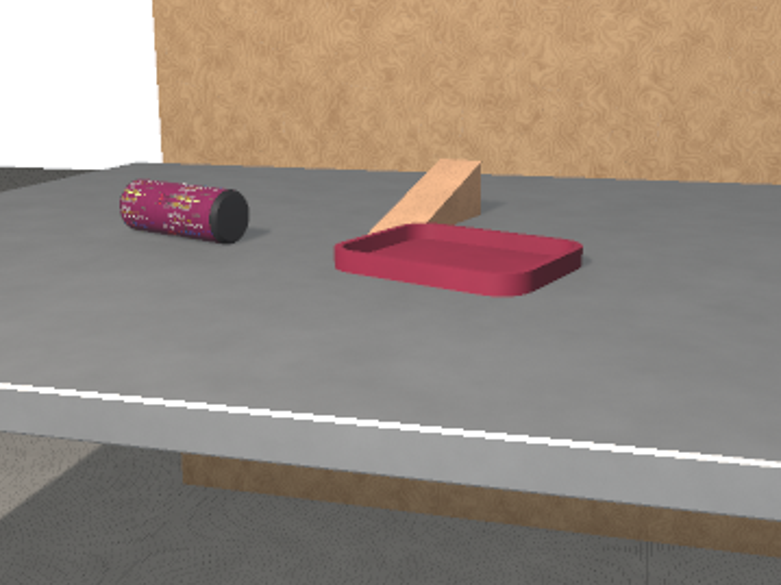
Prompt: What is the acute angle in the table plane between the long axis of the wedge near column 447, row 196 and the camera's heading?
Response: 31°.

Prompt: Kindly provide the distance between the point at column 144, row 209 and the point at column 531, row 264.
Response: 387 mm.

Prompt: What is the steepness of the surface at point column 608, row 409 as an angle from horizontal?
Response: 0°.

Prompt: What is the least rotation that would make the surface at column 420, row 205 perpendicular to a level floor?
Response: 69°.

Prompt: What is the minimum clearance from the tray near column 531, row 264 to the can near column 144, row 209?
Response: 129 mm.

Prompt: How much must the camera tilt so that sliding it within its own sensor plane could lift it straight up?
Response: 15°.

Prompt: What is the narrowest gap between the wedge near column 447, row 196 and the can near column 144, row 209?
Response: 118 mm.

